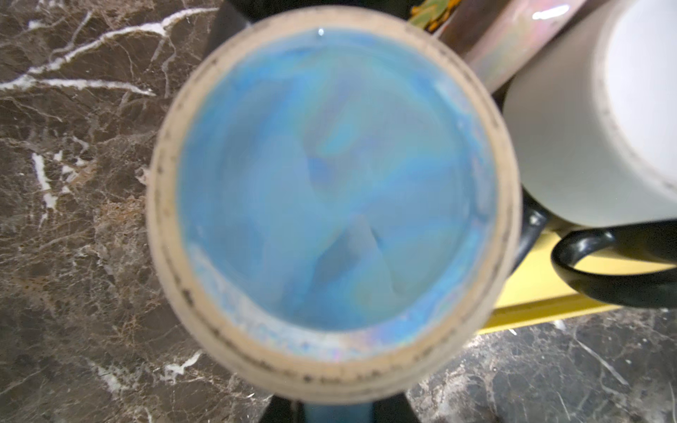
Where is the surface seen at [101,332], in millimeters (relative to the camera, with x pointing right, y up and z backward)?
(-159, -76, -160)

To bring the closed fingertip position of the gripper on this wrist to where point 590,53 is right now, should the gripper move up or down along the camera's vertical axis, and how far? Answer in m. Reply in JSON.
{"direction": "up", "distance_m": 0.094}

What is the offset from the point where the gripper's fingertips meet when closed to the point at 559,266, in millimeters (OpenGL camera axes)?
(127, 22, -39)

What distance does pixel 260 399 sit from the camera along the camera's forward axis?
0.521 feet

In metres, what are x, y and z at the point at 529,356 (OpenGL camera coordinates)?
(0.135, -0.094, -0.165)

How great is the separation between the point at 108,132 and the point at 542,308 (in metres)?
0.324

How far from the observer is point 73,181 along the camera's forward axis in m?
0.166

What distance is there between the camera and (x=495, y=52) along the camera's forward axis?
0.288 ft

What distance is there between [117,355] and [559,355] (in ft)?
0.996

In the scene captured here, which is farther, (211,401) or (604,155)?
(211,401)

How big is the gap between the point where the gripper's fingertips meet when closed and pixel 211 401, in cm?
12.5

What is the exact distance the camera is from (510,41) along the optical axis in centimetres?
8.5

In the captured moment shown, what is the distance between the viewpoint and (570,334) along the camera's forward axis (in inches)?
6.55

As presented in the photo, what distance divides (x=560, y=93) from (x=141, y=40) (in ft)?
0.821

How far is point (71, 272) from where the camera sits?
16.2cm

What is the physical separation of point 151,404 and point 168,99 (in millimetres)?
197

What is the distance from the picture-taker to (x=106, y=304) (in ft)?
0.529

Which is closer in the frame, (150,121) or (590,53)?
(590,53)

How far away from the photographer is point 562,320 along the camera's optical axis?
16.7cm

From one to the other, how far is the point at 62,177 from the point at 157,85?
0.293 feet

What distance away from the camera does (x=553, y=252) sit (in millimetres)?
141

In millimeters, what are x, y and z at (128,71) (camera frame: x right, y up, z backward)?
(-151, 96, -172)

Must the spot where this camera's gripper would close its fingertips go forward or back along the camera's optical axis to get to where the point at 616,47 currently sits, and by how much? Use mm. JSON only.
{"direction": "back", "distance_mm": 26}

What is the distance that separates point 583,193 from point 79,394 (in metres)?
0.291
